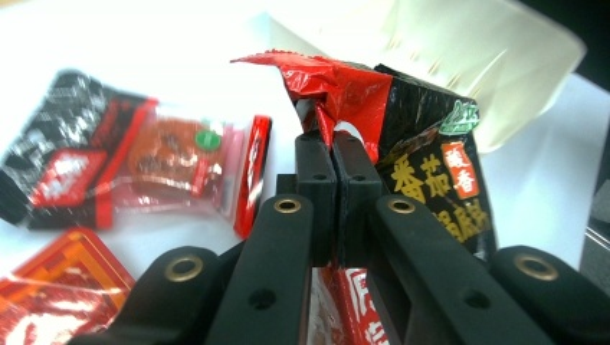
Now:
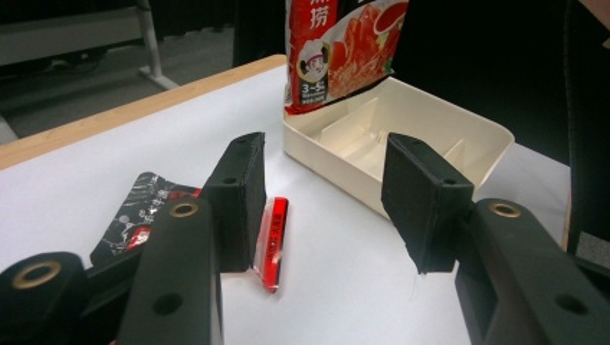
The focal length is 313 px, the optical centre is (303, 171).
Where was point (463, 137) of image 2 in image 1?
[509, 46]
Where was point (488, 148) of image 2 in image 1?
[540, 64]
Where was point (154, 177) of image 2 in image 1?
[84, 79]
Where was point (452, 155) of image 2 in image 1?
[488, 73]
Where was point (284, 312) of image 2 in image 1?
hidden
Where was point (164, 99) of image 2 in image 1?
out of view
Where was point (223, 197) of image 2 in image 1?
on the gripper
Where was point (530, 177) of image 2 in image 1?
[567, 105]
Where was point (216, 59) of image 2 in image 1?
out of view
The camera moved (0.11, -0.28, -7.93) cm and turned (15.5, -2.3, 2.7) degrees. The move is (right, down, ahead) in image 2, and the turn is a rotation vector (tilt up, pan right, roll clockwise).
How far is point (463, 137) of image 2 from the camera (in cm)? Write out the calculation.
Match in image 1: (509, 46)
Lens distortion: small
Without the rotation = (509, 46) rotated by (-15.5, 2.3, -2.7) degrees = (508, 125)
Disparity in x = 508 − 463 = 45 px
Pixels from centre = 508 − 303 = 205 px
Depth = (focal length × move right − pixels from centre × move ahead) ÷ disparity = (313 × 0.11 − 205 × (-7.93)) ÷ 45 = (34.43 − (-1625.65)) ÷ 45 = 1660.08 ÷ 45 = 36.9 cm
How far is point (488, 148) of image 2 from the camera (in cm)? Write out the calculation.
Match in image 1: (540, 64)
Lens distortion: small
Without the rotation = (540, 64) rotated by (-15.5, 2.3, -2.7) degrees = (543, 140)
Disparity in x = 543 − 488 = 55 px
Pixels from centre = 543 − 303 = 240 px
Depth = (focal length × move right − pixels from centre × move ahead) ÷ disparity = (313 × 0.11 − 240 × (-7.93)) ÷ 55 = (34.43 − (-1903.2)) ÷ 55 = 1937.63 ÷ 55 = 35.2 cm
